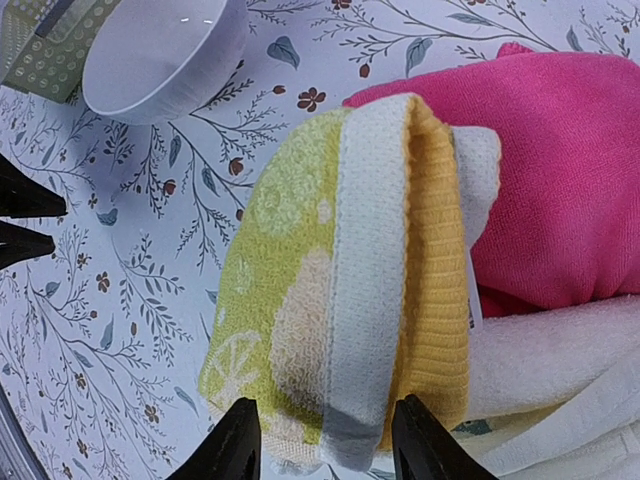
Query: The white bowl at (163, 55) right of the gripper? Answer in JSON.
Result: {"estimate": false}
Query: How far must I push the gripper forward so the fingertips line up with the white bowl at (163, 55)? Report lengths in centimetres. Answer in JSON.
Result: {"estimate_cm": 17.6}
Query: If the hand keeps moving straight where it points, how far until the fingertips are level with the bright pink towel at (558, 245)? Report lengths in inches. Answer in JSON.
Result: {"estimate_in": 1.4}
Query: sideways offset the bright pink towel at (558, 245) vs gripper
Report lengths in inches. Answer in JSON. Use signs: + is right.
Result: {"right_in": 3.5}
